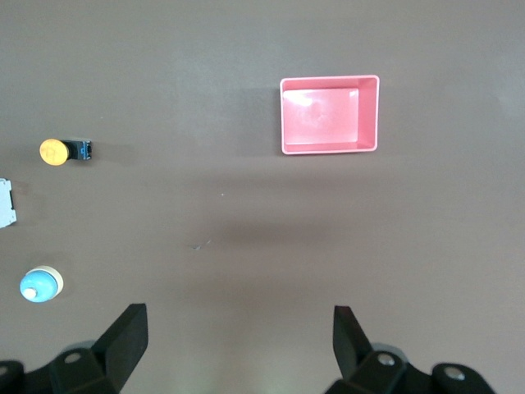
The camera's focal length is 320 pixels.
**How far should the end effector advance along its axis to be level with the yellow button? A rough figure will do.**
312 mm.

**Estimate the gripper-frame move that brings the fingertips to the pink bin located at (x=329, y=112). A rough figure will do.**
123 mm to the right, 159 mm up and 387 mm forward.

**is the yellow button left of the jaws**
Yes.

